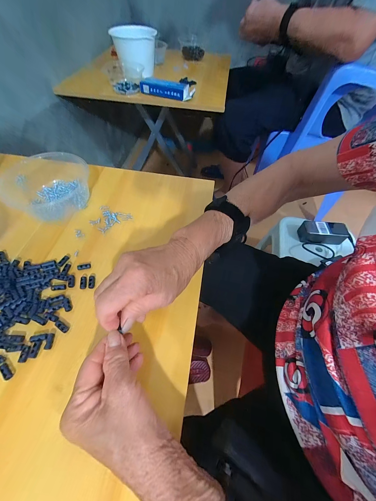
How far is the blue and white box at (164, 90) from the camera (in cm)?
62.6
